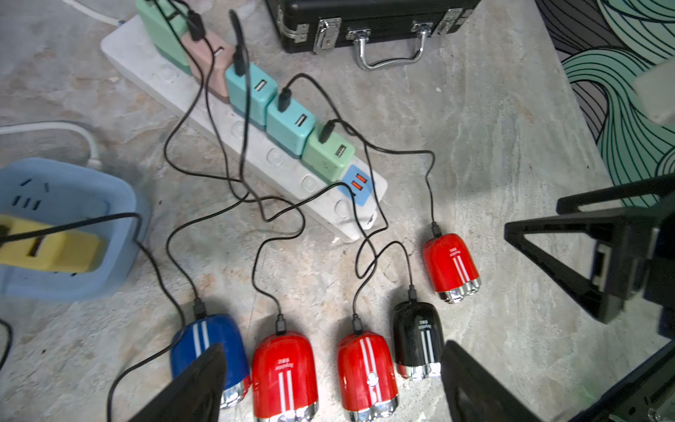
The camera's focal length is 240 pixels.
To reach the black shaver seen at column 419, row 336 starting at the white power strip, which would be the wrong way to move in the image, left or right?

left

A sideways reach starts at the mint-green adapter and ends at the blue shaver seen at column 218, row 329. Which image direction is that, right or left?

left

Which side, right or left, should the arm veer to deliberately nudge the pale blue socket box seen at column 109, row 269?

left

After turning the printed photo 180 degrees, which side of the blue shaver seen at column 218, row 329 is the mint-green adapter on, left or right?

left

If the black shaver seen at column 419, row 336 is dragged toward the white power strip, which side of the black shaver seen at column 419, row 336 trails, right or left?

right

